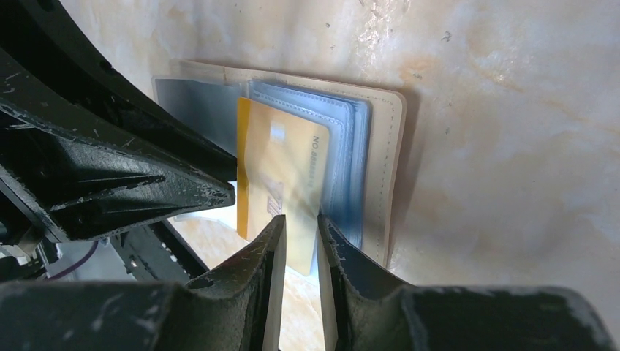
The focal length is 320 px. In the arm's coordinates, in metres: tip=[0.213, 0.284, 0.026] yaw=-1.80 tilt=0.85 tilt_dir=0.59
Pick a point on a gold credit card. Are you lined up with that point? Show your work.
Gold credit card: at (283, 142)
Spot straight below the gripper: (308, 217)
Error right in the picture ~ -0.014 m
Error up in the picture ~ 0.036 m
Picture right, in the arm's axes = (cos(yaw), sin(yaw)) = (cos(-1.80), sin(-1.80)) = (-0.227, -0.974)
Picture up, in the arm's axes = (-sin(yaw), cos(yaw)) = (0.974, -0.227)
Move = error right * picture right + error up * picture up = -0.014 * (-0.227, -0.974) + 0.036 * (0.974, -0.227) = (0.038, 0.005) m
New position = tip + move = (0.213, 0.284) + (0.038, 0.005) = (0.251, 0.289) m
Length of the move = sqrt(0.038**2 + 0.005**2) = 0.038 m
Lined up (within 0.02 m)? 0.038 >= 0.02, so no
